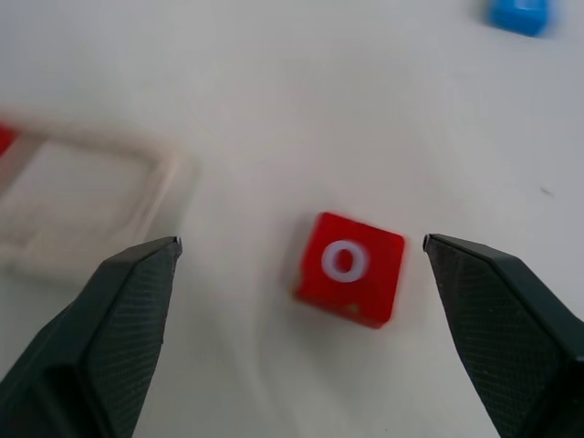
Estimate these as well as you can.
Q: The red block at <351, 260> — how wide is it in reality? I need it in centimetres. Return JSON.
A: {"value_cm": 3.1}
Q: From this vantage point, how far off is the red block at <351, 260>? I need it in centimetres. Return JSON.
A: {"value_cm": 11.9}
